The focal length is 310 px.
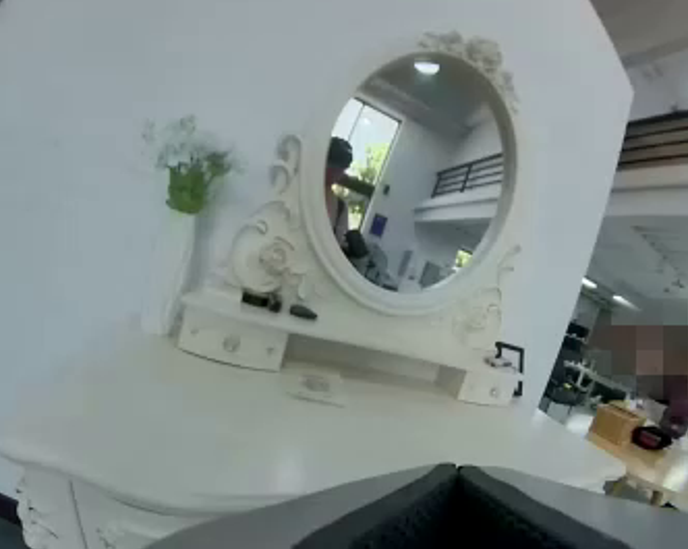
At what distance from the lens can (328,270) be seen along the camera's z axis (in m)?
0.657

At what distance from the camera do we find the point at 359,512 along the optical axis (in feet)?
0.229

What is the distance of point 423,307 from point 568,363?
4035 mm

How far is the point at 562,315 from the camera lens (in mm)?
832

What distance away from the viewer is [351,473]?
0.314m

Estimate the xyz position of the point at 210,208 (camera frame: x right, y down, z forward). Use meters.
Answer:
(-0.257, -0.127, 0.621)

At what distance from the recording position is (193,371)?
0.467 meters

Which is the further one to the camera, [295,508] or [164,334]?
[164,334]

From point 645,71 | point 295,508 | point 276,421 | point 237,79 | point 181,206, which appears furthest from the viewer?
point 645,71

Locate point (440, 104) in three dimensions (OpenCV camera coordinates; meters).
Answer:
(0.210, -0.423, 0.707)

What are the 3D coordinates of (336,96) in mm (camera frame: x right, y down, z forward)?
(-30, -357, 618)

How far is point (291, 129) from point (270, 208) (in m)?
0.157

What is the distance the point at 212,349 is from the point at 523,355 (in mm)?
807

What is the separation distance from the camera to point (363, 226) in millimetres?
712

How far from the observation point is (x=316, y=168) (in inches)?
24.72

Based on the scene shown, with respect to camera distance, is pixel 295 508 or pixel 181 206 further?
pixel 181 206

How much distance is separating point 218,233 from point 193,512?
1.620ft

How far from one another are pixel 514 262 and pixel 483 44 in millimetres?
562

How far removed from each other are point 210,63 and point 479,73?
587 millimetres

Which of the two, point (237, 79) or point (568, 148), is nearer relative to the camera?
point (237, 79)

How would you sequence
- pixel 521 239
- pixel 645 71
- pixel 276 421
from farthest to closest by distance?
1. pixel 645 71
2. pixel 521 239
3. pixel 276 421

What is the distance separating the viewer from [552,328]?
82.8 cm

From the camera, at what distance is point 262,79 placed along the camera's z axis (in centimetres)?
60.6
